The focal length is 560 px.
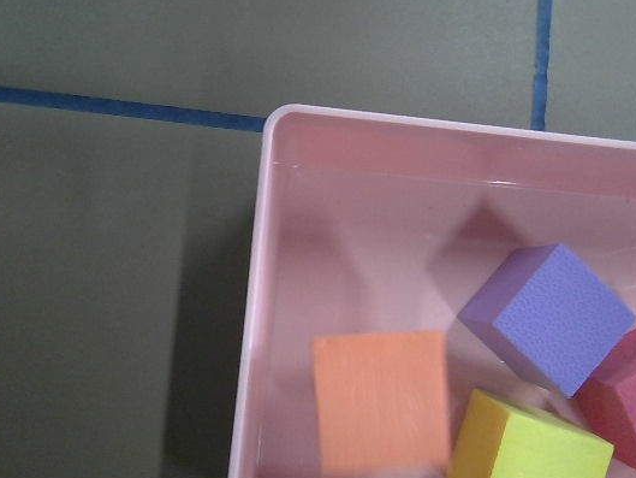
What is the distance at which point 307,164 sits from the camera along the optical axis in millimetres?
361

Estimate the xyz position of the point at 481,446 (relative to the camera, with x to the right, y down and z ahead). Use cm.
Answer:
(9.3, 11.8, 31.8)

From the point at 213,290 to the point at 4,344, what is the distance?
0.430 feet

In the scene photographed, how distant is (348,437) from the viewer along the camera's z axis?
284 mm

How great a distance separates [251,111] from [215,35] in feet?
0.183

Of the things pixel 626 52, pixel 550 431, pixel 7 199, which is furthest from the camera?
pixel 626 52

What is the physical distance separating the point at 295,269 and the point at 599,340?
183 millimetres

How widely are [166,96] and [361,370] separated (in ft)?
0.703

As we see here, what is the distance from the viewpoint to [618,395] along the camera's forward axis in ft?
1.002

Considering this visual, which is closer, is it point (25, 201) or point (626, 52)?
point (25, 201)

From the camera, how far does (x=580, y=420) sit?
14.13 inches

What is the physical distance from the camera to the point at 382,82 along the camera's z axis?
374 millimetres

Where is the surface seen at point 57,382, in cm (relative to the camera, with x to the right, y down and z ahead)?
(-16.1, 8.8, 35.1)

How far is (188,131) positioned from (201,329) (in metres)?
0.127

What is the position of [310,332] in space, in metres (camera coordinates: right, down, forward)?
(-0.005, 0.060, 0.359)

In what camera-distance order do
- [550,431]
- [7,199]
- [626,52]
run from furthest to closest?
[626,52] → [7,199] → [550,431]

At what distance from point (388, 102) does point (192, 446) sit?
0.254 m

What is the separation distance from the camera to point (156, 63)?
1.201 feet

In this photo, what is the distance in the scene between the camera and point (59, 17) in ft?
1.195

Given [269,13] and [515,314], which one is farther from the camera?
[269,13]

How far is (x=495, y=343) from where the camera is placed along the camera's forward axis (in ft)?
1.102

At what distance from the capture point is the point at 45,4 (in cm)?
36.4
